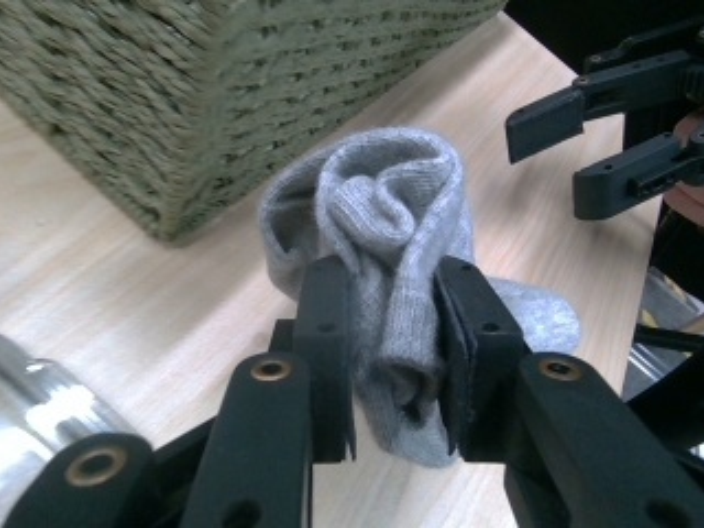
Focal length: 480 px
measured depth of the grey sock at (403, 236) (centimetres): 9
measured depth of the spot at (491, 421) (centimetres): 7
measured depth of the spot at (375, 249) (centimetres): 9
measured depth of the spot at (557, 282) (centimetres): 26
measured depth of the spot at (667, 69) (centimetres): 22
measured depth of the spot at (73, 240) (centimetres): 16
